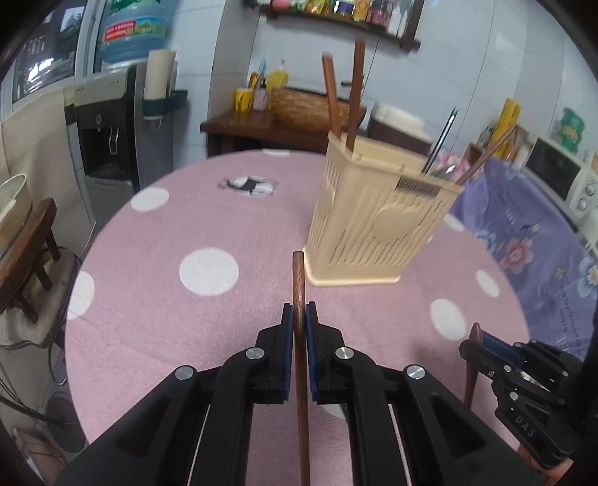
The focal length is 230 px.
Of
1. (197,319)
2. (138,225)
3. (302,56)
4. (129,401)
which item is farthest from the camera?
(302,56)

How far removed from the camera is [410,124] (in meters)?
0.59

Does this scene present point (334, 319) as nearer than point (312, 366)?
No

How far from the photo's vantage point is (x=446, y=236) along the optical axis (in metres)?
0.43

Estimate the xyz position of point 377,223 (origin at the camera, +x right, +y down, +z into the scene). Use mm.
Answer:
(74, -26, 210)

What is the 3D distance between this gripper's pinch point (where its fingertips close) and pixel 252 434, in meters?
0.12

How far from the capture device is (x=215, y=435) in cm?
3.8

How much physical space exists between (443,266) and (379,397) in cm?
37.7

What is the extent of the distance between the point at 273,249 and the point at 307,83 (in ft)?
3.43

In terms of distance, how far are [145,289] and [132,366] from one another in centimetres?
9.0

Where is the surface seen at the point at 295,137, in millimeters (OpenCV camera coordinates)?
(-15, -380, 702)

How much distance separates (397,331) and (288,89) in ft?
3.28

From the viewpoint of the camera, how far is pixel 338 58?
81.1 cm

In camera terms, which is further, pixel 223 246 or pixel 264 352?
pixel 223 246

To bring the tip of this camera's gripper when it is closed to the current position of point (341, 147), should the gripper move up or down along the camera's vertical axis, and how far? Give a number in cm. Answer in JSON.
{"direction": "up", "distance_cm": 12.0}

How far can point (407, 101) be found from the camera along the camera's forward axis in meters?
0.91

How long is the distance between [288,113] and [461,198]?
0.71 meters

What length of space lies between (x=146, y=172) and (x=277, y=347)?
0.89 m

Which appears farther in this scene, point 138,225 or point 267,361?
point 138,225

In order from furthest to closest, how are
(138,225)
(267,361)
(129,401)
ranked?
(138,225)
(129,401)
(267,361)

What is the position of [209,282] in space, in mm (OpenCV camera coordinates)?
(-101, 34, 240)

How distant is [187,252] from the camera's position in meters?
0.26

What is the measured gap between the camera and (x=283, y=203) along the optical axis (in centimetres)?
37.6

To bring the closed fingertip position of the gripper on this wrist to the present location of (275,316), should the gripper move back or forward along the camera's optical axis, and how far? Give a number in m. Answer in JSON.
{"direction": "forward", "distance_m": 0.098}

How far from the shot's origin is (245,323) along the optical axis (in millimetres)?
215

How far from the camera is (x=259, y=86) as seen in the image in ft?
2.90

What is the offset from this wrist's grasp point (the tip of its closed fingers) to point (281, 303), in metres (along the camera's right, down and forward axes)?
(-0.019, 0.022, 0.111)
